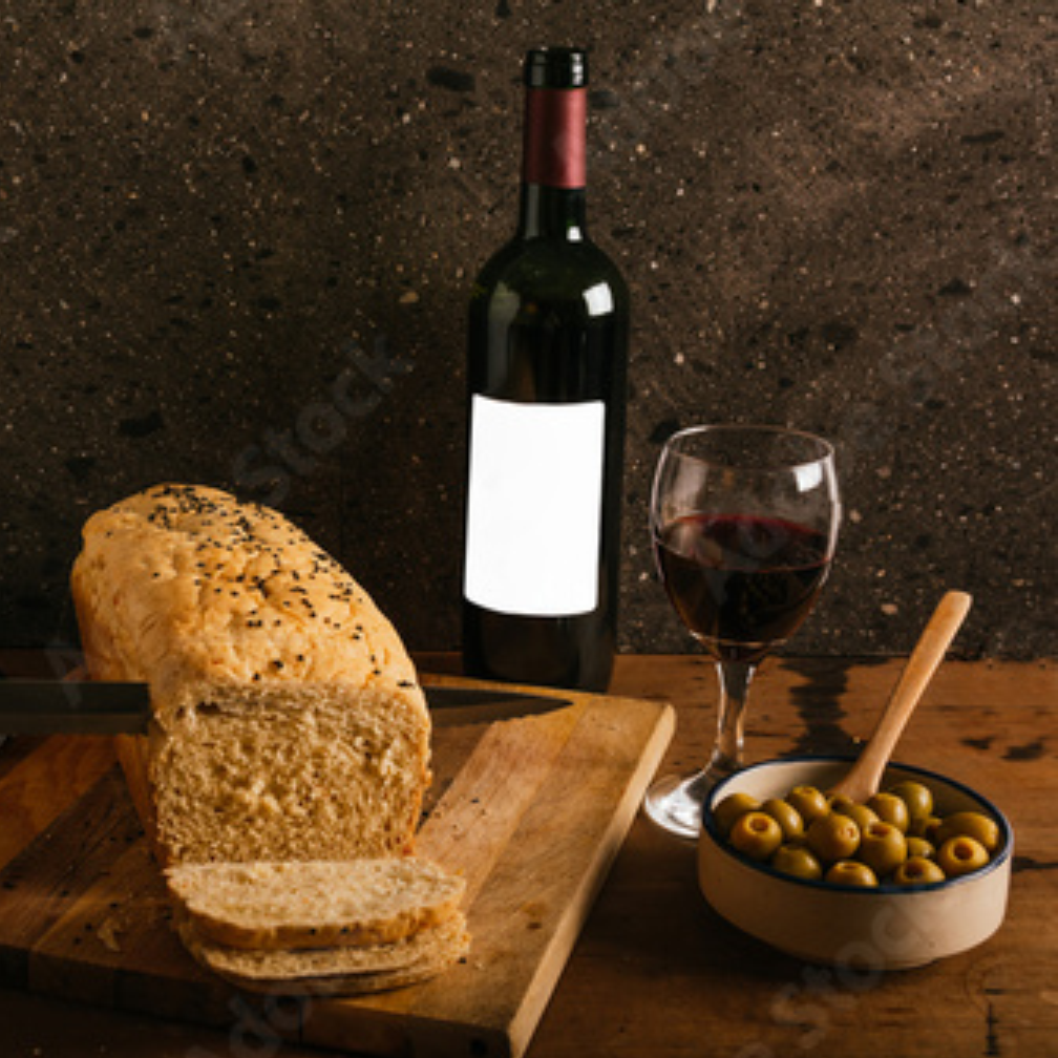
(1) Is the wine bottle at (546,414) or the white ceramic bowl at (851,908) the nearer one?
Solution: the white ceramic bowl
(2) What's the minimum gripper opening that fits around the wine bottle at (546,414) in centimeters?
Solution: 7.2 cm
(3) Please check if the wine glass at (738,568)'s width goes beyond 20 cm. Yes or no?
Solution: no
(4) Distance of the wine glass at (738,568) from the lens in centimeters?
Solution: 101.5 cm
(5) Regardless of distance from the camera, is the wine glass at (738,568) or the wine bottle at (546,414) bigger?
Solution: the wine bottle
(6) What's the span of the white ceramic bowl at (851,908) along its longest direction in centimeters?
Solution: 12.1 cm
